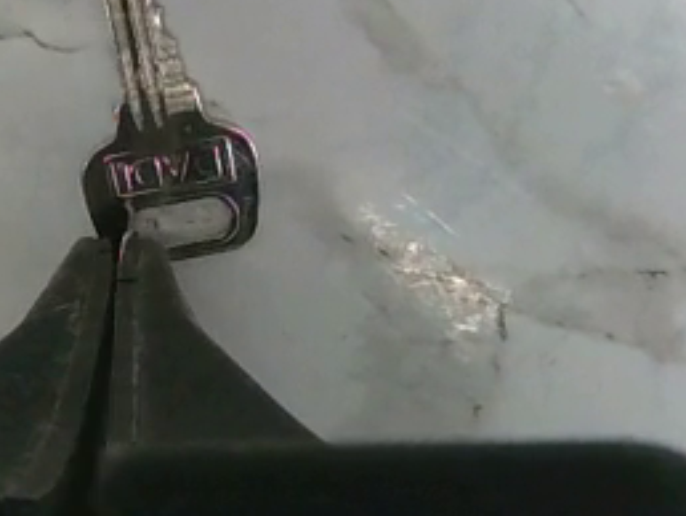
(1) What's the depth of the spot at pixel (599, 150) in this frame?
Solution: ~0.152 m.
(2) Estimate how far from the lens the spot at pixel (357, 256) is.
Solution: ~0.156 m.
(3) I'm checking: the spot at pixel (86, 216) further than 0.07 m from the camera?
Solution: Yes.
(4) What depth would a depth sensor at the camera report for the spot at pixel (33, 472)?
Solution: ~0.072 m.
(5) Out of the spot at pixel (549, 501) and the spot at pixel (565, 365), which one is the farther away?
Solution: The spot at pixel (565, 365).
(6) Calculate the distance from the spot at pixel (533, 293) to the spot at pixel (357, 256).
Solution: ~0.026 m.
